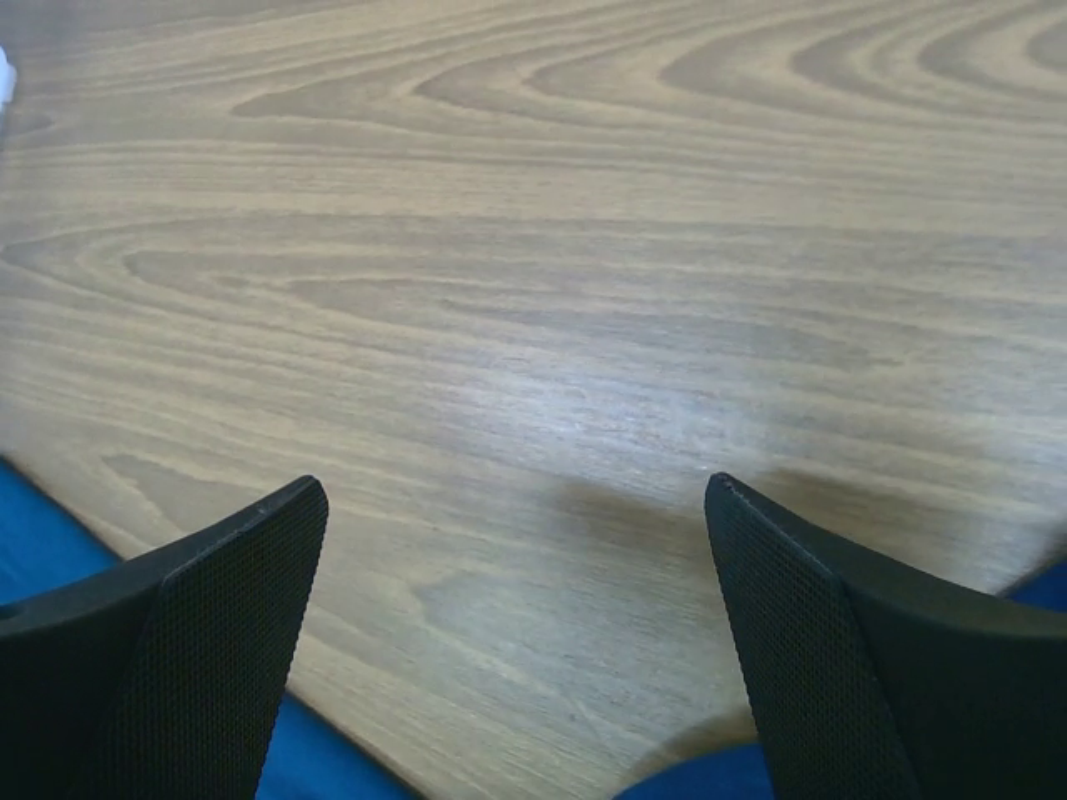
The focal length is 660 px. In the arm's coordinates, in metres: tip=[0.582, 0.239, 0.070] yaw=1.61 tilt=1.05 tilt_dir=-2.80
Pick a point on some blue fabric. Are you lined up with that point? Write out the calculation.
Blue fabric: pixel (50, 550)
Going straight down, the gripper lands at: (593, 485)
Gap right in the picture ≈ -0.278 m
Gap up in the picture ≈ -0.031 m
Picture right, in the arm's axes = (cos(yaw), sin(yaw)) = (cos(1.61), sin(1.61)) = (-0.039, 0.999)
Picture up, in the arm's axes = (-sin(yaw), cos(yaw)) = (-0.999, -0.039)
Move = gap right * picture right + gap up * picture up = -0.278 * (-0.039, 0.999) + (-0.031) * (-0.999, -0.039) = (0.042, -0.277) m
Goal = tip + move = (0.582, 0.239) + (0.042, -0.277) = (0.624, -0.038) m
Distance to move = sqrt(0.042^2 + (-0.277)^2) = 0.280 m
Lined up (within 0.02 m)? 0.280 >= 0.02, so no
